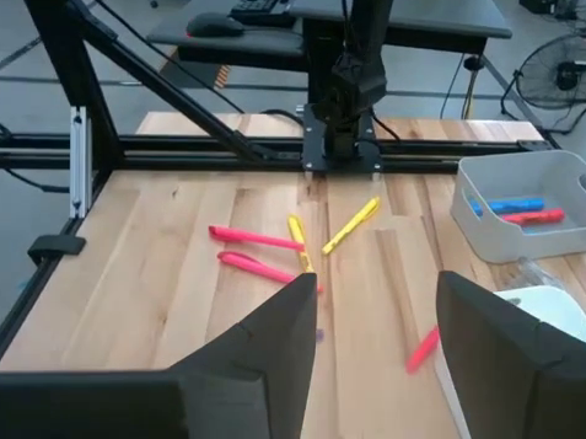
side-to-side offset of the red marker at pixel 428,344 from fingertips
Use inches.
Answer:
3.3 inches right, more or less.
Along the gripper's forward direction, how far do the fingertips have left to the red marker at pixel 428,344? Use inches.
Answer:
The red marker at pixel 428,344 is 10.2 inches ahead.
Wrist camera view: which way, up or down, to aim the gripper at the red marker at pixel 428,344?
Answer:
Shift down, then it points at the red marker at pixel 428,344.
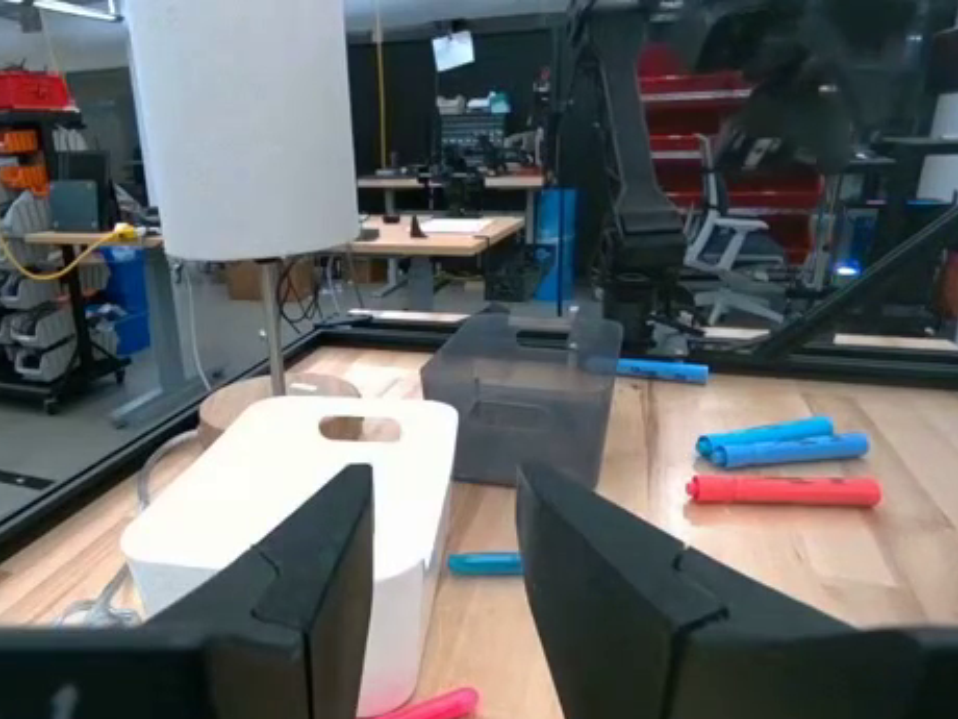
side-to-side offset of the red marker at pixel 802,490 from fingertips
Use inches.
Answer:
10.6 inches right, more or less.
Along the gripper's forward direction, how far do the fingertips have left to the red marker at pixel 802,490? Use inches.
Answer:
The red marker at pixel 802,490 is 12.0 inches ahead.
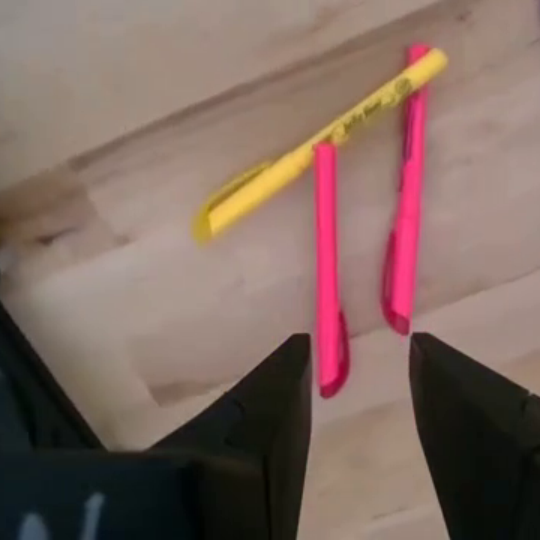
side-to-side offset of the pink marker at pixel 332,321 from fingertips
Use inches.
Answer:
0.2 inches left, more or less.
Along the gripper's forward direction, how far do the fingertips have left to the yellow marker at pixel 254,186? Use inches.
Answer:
The yellow marker at pixel 254,186 is 4.9 inches ahead.
